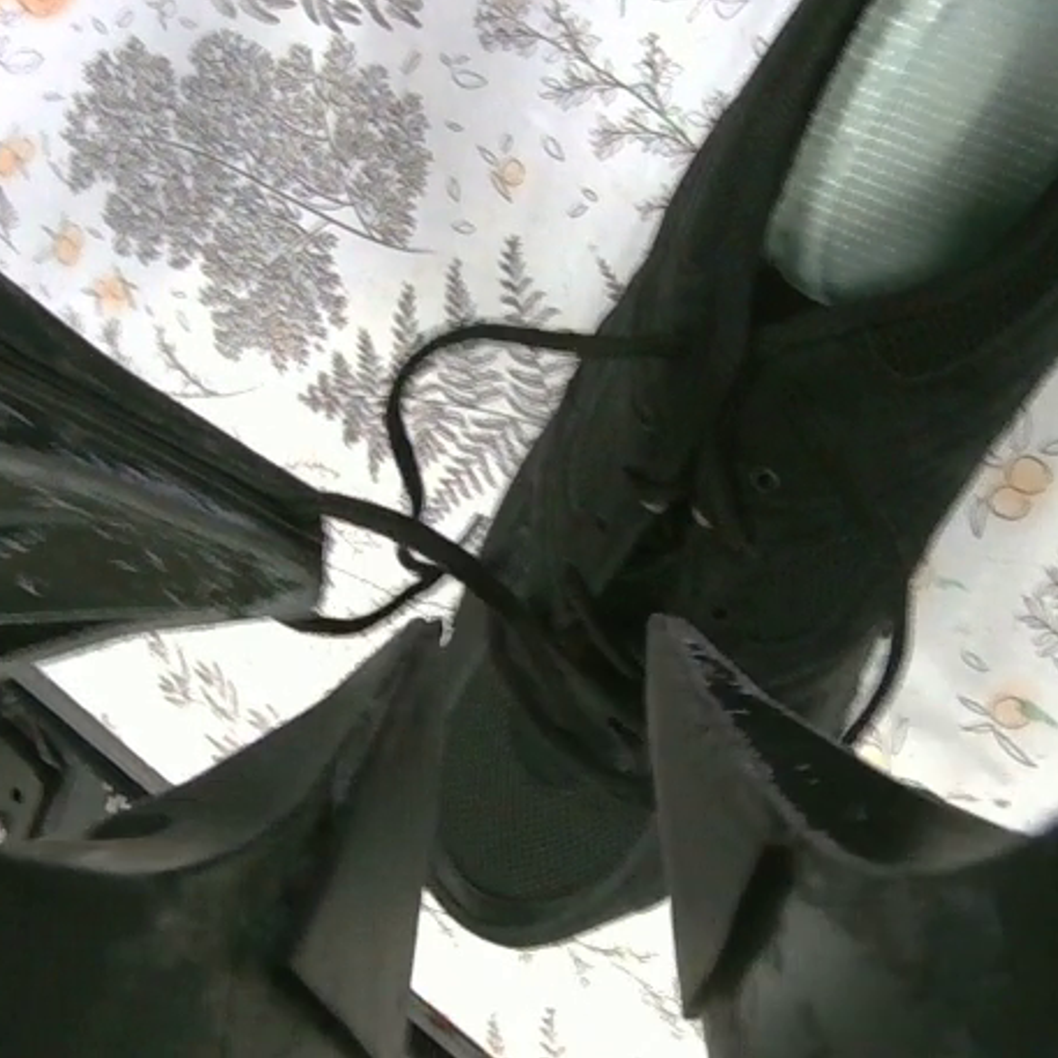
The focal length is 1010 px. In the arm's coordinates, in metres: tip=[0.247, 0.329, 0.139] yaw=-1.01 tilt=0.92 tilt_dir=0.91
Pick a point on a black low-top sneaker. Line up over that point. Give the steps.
Black low-top sneaker: pixel (992, 133)
Going straight down, the gripper lands at: (751, 567)
Offset right in the picture: about 0.060 m
Offset up in the picture: about 0.091 m
Picture right, in the arm's axes = (cos(yaw), sin(yaw)) = (cos(-1.01), sin(-1.01)) = (0.532, -0.847)
Picture up, in the arm's axes = (-sin(yaw), cos(yaw)) = (0.847, 0.532)
Move = offset right * picture right + offset up * picture up = 0.060 * (0.532, -0.847) + 0.091 * (0.847, 0.532) = (0.109, -0.002) m
Goal = tip + move = (0.247, 0.329) + (0.109, -0.002) = (0.356, 0.327) m
Length of the move = sqrt(0.109^2 + (-0.002)^2) = 0.109 m
Already lined up (within 0.02 m)? 0.109 >= 0.02, so no
